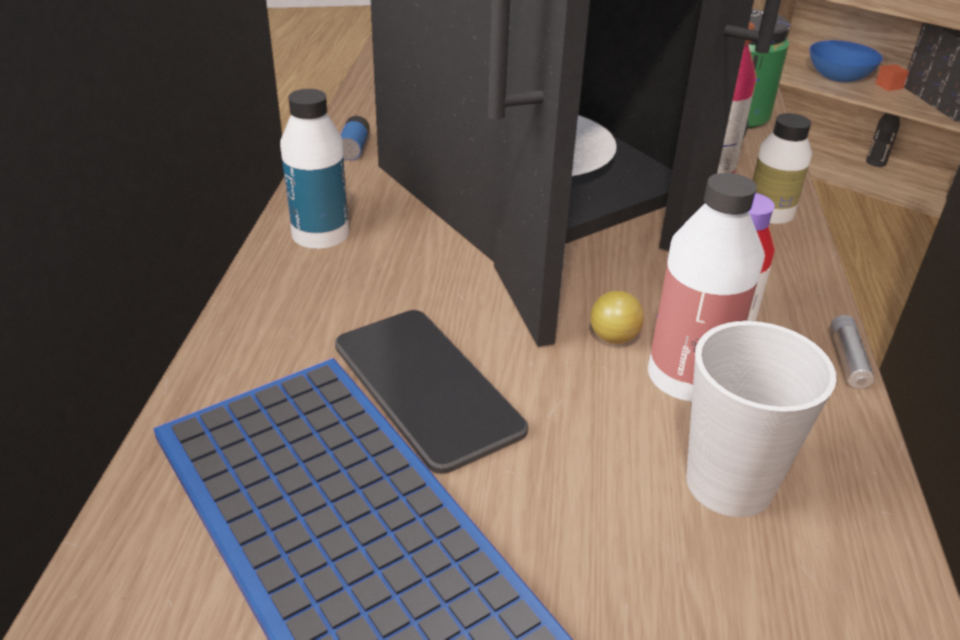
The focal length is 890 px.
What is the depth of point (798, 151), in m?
0.78
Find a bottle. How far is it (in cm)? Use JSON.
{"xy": [706, 280], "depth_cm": 56.8}
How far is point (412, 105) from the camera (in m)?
0.79
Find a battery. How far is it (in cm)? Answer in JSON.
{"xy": [354, 137], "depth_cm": 88.2}
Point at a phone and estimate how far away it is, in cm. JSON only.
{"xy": [431, 391], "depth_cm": 61.7}
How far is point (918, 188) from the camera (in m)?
2.19
